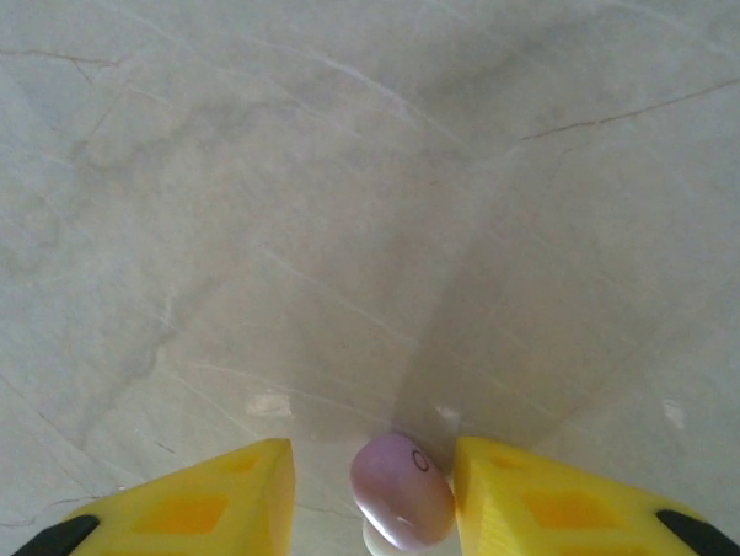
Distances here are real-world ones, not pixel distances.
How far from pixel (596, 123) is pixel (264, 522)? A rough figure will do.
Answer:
~8 centimeters
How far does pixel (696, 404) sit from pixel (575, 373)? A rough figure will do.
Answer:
~2 centimeters
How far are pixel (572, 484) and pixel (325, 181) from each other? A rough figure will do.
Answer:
~6 centimeters
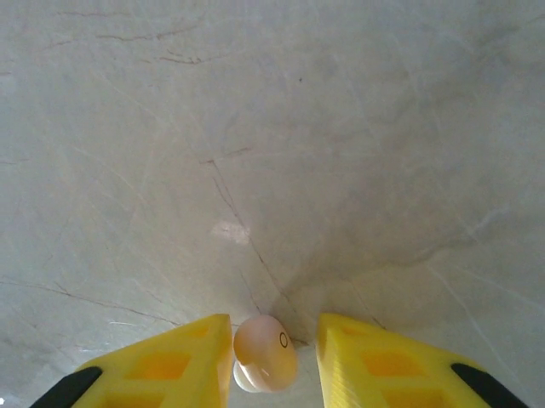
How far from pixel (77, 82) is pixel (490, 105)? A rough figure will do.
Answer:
~10 centimeters
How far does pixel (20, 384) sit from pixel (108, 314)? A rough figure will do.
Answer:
~11 centimeters
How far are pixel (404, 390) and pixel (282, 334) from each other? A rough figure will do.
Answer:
~4 centimeters
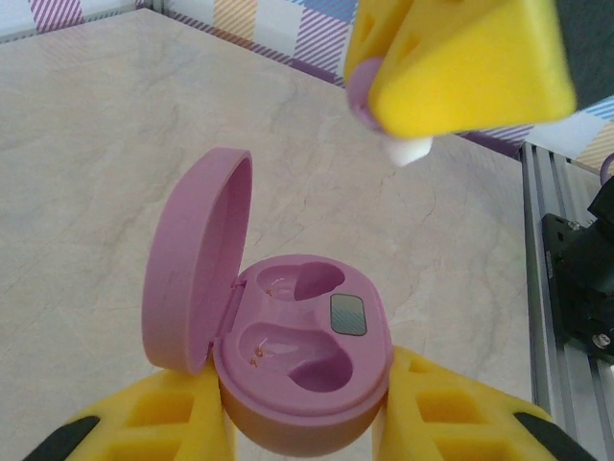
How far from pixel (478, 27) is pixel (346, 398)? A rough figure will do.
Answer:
~7 centimeters
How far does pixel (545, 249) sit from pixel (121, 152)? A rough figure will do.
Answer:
~49 centimeters
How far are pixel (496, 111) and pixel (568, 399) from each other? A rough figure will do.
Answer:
~33 centimeters
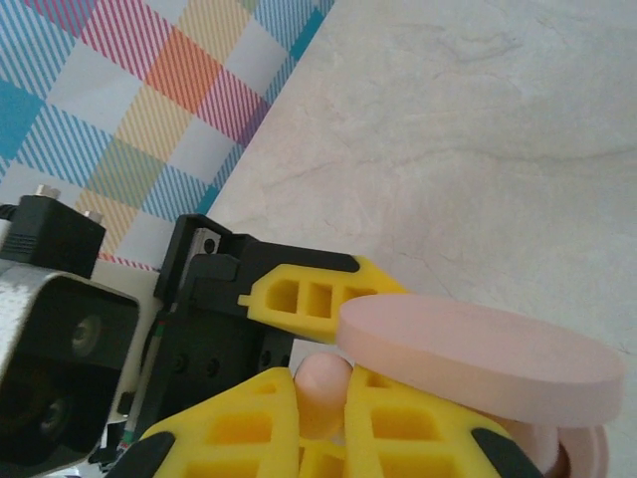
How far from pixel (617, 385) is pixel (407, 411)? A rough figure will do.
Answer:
~4 centimeters
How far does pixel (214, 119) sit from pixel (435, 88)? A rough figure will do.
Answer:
~36 centimeters
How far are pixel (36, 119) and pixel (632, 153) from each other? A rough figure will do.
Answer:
~63 centimeters
